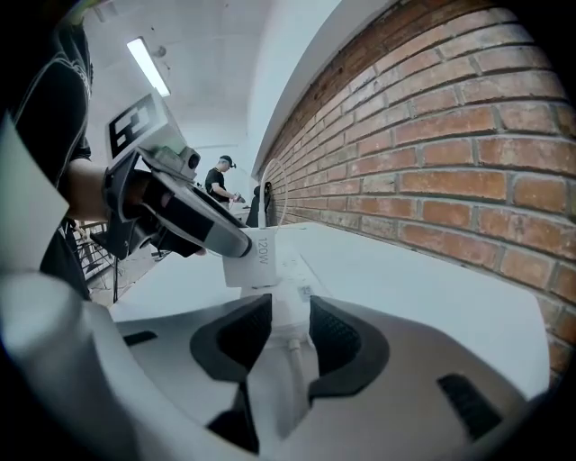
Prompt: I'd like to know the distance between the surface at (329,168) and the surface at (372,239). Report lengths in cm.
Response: 33.2 centimetres

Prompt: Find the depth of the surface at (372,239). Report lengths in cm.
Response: 36.8 centimetres

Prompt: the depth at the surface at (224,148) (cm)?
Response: 245.1 centimetres

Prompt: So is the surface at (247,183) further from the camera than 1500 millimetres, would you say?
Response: yep

